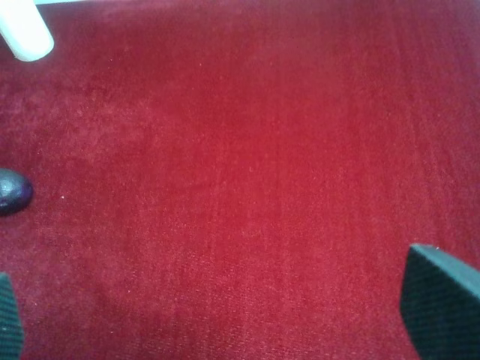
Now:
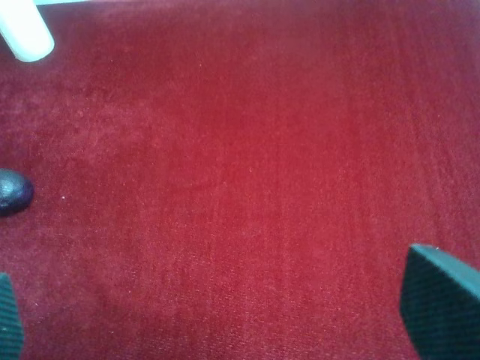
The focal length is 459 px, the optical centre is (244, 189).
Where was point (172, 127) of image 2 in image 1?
[172, 126]
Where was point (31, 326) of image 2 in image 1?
[30, 326]
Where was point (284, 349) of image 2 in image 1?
[284, 348]
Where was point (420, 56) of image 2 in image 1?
[420, 55]
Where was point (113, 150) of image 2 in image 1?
[113, 149]
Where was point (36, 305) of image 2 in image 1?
[35, 305]
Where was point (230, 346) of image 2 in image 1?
[230, 346]
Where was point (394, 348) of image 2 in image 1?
[394, 348]
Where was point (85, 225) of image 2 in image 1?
[84, 225]
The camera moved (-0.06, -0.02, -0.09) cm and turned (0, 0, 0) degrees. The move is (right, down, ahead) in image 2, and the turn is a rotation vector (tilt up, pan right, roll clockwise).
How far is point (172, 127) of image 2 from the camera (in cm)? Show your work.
In image 1: (172, 126)
Lens distortion: small
Without the rotation = (172, 126) rotated by (0, 0, 0) degrees = (172, 126)
Disparity in y = 126 - 127 = -1 px, too small to triangulate
Depth ~ 48.1 cm
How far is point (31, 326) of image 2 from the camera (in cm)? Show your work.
In image 1: (30, 326)
Lens distortion: small
Without the rotation = (30, 326) rotated by (0, 0, 0) degrees = (30, 326)
Disparity in x = 30 - 31 = -1 px, too small to triangulate
Depth ~ 37.3 cm
